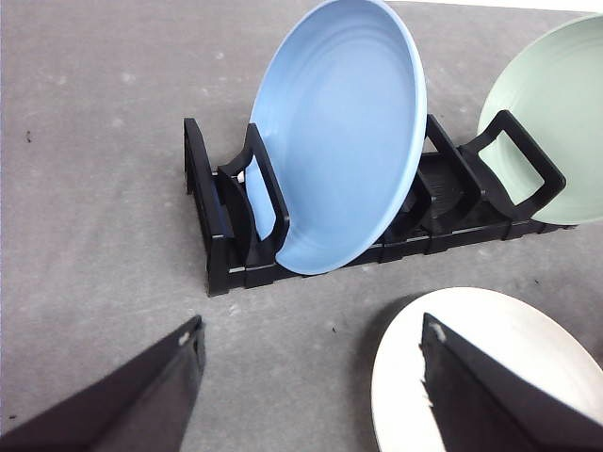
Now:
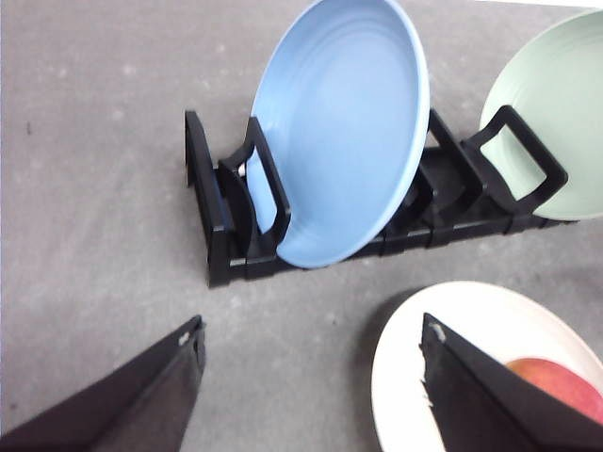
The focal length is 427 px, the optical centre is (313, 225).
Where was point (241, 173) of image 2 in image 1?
[240, 180]
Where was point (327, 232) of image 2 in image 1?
[326, 239]
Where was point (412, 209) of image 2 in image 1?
[410, 215]
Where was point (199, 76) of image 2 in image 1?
[198, 83]
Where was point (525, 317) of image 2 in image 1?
[524, 323]
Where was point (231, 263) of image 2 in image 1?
[230, 270]
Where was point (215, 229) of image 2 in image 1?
[214, 236]
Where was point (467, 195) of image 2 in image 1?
[466, 200]
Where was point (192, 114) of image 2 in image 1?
[191, 121]
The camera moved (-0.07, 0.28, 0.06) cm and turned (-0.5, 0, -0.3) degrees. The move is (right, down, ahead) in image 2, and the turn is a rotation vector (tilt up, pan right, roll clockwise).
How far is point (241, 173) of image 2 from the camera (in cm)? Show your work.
Same point in image 1: (240, 180)
Lens distortion: small
Corrected for the turn = (240, 180) rotated by (0.5, 0, 0.3) degrees = (240, 176)
Shift in y = 176 - 173 = 3 px, too small to triangulate
Estimated depth ~ 39.0 cm
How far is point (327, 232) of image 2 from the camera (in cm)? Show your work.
Same point in image 1: (326, 239)
Lens distortion: small
Corrected for the turn = (326, 239) rotated by (0.5, 0, 0.3) degrees = (326, 235)
Shift in y = 235 - 232 = 3 px, too small to triangulate
Estimated depth ~ 32.7 cm
